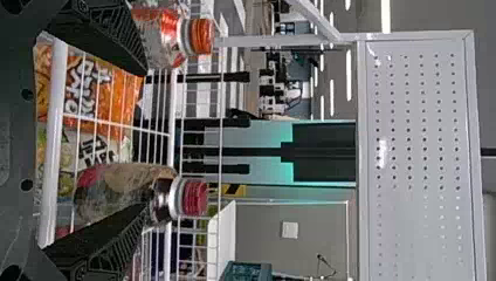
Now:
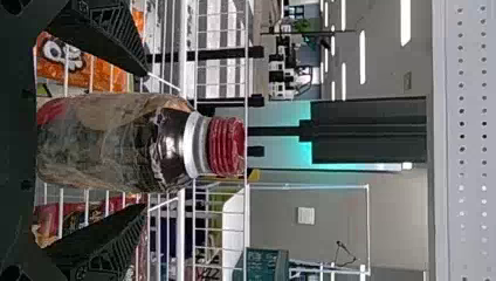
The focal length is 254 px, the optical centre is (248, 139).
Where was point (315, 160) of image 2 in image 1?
[296, 179]
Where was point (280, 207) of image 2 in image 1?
[265, 222]
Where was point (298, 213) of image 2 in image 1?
[283, 228]
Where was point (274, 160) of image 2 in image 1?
[258, 177]
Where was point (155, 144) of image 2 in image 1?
[152, 201]
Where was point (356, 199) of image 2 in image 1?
[336, 214]
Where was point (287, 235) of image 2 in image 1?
[271, 249]
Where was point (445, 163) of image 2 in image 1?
[367, 198]
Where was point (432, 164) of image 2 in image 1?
[359, 199]
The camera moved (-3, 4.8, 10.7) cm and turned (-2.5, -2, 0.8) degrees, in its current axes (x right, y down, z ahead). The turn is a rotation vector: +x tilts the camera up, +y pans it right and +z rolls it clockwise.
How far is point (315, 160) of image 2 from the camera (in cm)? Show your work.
Same point in image 1: (296, 179)
Lens distortion: small
With the camera's turn undone = (296, 179) rotated by (2.5, 2, -0.8) degrees = (305, 167)
Shift in x = 305 − 315 = -10 px
Pixels from centre = 305 − 248 = 57 px
Depth = (focal length × move right − pixels from centre × move ahead) ÷ shift = (254 × (-3) − 57 × 10.7) ÷ (-10) = (-762 − 609.9) ÷ (-10) = -1371.9 ÷ (-10) = 137.2 cm
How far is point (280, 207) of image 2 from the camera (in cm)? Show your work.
Same point in image 1: (265, 222)
Lens distortion: small
With the camera's turn undone = (265, 222) rotated by (2.5, 2, -0.8) degrees = (275, 210)
Shift in x = 275 − 280 = -5 px, too small to triangulate
Depth ≈ 204.2 cm
